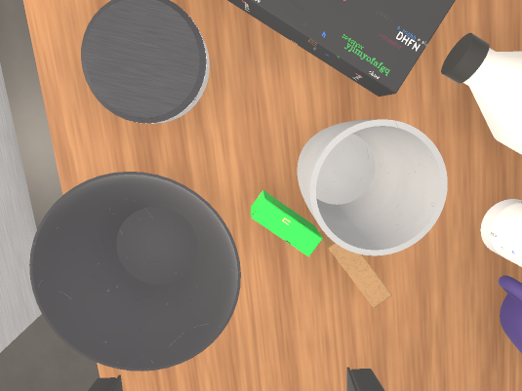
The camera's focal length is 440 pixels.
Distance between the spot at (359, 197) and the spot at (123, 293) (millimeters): 202 mm
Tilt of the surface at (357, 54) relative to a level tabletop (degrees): 0°
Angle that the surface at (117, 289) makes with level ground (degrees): 58°
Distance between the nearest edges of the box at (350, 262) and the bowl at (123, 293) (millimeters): 67 mm
